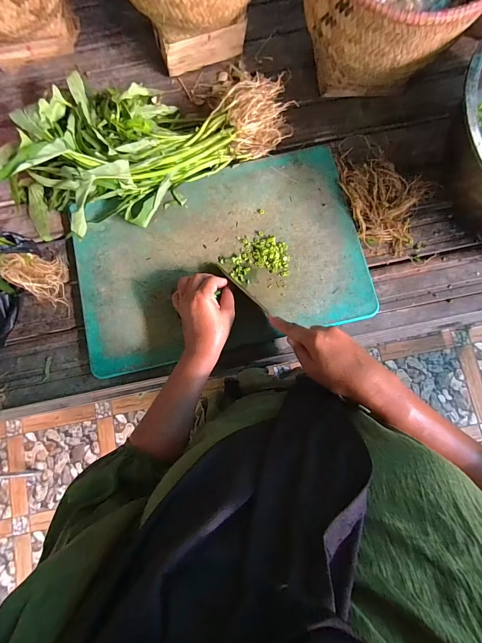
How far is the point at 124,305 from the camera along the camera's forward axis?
48.6 centimetres

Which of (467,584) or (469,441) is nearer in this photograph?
(467,584)

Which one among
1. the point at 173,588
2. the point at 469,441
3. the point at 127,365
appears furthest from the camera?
the point at 127,365

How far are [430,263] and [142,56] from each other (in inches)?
24.98

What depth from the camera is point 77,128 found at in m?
0.482

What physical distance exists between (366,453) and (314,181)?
0.427m

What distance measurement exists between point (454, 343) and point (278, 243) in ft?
4.217

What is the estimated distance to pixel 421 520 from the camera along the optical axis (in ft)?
0.673

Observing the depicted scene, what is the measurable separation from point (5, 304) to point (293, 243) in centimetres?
47.1

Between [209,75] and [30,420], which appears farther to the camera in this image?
[30,420]

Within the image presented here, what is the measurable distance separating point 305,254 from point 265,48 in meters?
0.404

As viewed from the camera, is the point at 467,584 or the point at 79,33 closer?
the point at 467,584

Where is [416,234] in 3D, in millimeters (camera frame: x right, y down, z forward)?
(283, -139, 500)

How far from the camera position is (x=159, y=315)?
0.484 metres

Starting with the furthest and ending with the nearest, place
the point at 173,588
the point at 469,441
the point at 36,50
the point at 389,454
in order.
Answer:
the point at 36,50, the point at 469,441, the point at 389,454, the point at 173,588

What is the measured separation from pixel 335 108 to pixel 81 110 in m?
0.419

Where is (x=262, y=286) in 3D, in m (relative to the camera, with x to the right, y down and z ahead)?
(0.034, -0.054, 0.484)

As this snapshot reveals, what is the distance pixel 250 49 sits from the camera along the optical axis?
0.568 metres

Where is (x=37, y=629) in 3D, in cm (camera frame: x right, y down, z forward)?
(-11.3, 17.1, 17.2)

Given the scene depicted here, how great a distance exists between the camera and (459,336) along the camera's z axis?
4.569 feet

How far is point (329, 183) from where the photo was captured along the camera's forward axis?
1.668 feet

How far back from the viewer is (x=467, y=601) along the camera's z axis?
16.8cm

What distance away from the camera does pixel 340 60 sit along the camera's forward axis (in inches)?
17.97
